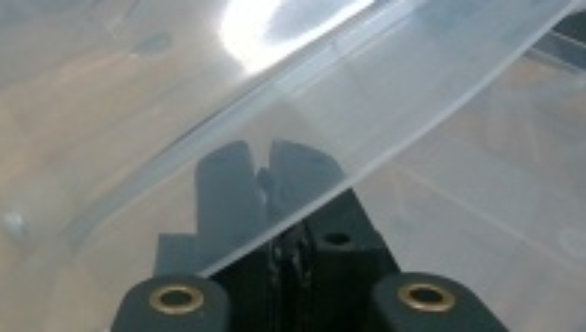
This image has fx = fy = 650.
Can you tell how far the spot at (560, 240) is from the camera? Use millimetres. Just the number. 404
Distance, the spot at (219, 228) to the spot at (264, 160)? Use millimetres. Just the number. 12
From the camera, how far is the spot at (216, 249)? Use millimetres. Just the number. 88
